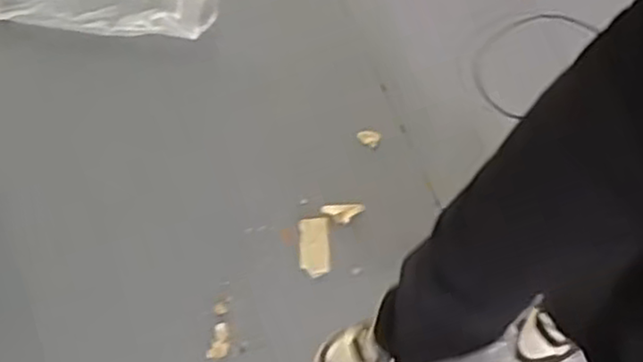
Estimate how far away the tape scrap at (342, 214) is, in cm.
138.4
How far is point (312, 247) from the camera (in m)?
1.357
